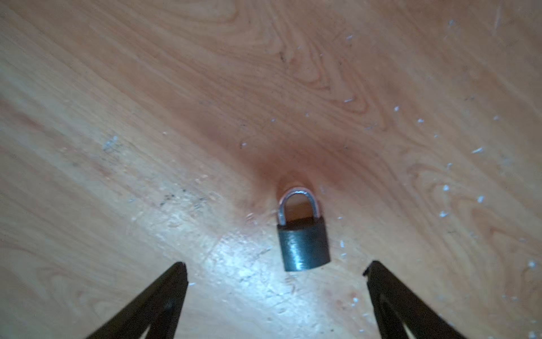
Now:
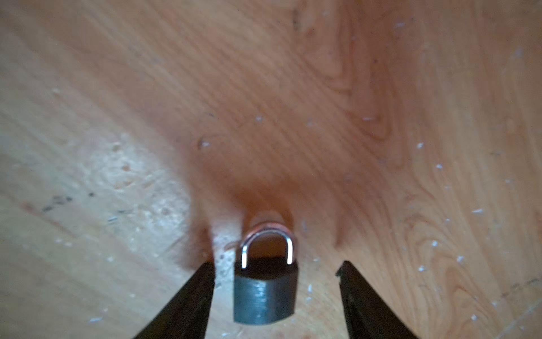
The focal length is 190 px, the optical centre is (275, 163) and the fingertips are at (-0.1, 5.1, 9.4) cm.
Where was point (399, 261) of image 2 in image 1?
[417, 209]
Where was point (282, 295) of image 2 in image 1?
[315, 241]
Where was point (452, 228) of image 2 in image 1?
[458, 171]
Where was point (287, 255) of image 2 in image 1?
[314, 212]
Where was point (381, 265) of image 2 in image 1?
[400, 215]
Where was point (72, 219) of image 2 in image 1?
[175, 208]
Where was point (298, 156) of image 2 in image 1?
[304, 138]
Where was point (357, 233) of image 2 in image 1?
[369, 189]
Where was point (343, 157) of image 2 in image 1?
[337, 131]
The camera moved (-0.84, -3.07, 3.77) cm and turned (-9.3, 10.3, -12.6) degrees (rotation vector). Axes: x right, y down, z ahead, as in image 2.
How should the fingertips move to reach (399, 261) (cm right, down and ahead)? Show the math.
In image 1: (417, 209)
Lens distortion: small
Without the rotation = (417, 209) rotated by (9.3, -10.3, 12.6) degrees = (358, 197)
Shift in y = 197 - 261 = -64 px
Pixels from centre = 197 - 163 = 34 px
Depth = (focal length * move down - pixels from centre * move ahead) / shift = (190 * (-3.07) - 34 * 3.77) / (-64) = (-583.3 - 128.18) / (-64) = -711.48 / (-64) = 11.1 cm
Right of the camera ~ 7.2 cm
Down from the camera ~ 5.4 cm
From the fingertips = (right, down, depth) - fingertips = (7.2, 5.4, 11.1) - (-0.1, 5.1, 9.4) = (7.3, 0.3, 1.7) cm
Would closing now pinch that exact spot? no
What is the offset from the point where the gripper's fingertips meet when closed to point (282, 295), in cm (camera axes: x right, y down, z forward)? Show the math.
In image 1: (315, 241)
Lens distortion: small
Without the rotation = (315, 241) rotated by (9.3, -10.3, 12.6) degrees = (266, 209)
Shift in y = 209 - 295 = -86 px
Pixels from centre = 209 - 163 = 46 px
Depth = (focal length * move down - pixels from centre * move ahead) / shift = (190 * (-3.07) - 46 * 3.77) / (-86) = (-583.3 - 173.42) / (-86) = -756.72 / (-86) = 8.8 cm
Right of the camera ~ 0.3 cm
Down from the camera ~ 5.7 cm
From the fingertips = (right, down, depth) - fingertips = (0.3, 5.7, 8.8) - (-0.1, 5.1, 9.4) = (0.4, 0.6, -0.6) cm
Would closing now pinch that exact spot? yes
